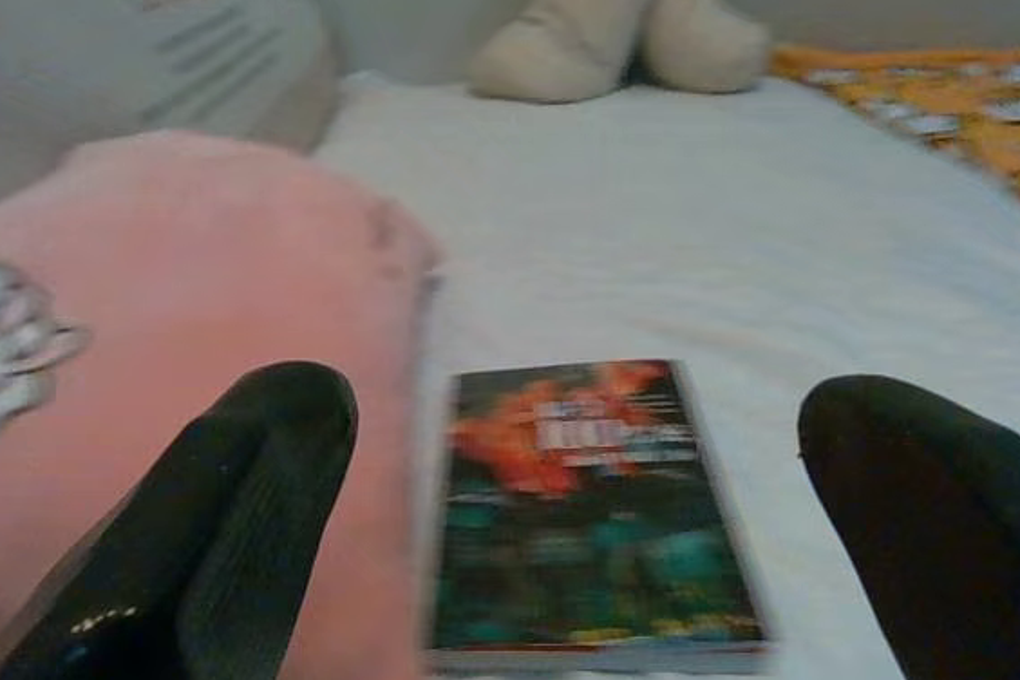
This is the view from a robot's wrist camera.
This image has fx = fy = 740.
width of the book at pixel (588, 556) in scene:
141 mm.
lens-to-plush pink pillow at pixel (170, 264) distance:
339 mm.
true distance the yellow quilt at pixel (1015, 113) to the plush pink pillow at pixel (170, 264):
1118 mm.
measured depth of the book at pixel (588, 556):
352 mm.
